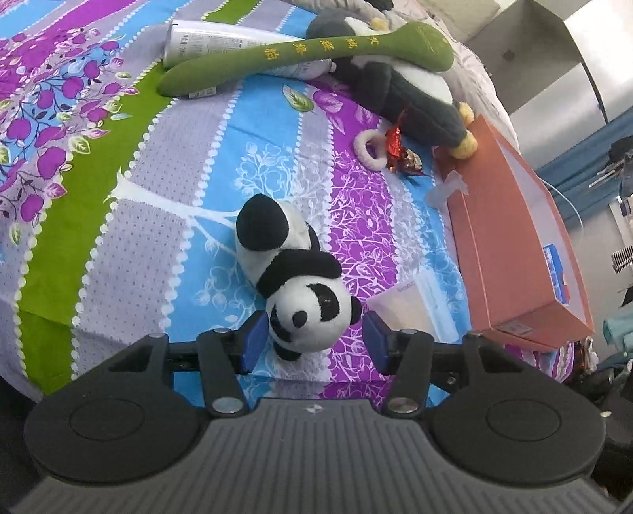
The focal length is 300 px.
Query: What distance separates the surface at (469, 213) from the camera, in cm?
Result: Roughly 37.9 centimetres from the viewpoint.
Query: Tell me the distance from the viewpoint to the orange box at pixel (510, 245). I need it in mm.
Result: The orange box at pixel (510, 245) sits about 302 millimetres away.
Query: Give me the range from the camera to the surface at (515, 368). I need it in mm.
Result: It's 68 millimetres away.
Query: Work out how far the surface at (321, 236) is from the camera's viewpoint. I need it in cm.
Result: 26.4 centimetres, roughly.
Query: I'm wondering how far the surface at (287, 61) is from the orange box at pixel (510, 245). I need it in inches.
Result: That's roughly 13.3 inches.
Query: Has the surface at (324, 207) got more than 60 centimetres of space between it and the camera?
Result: no
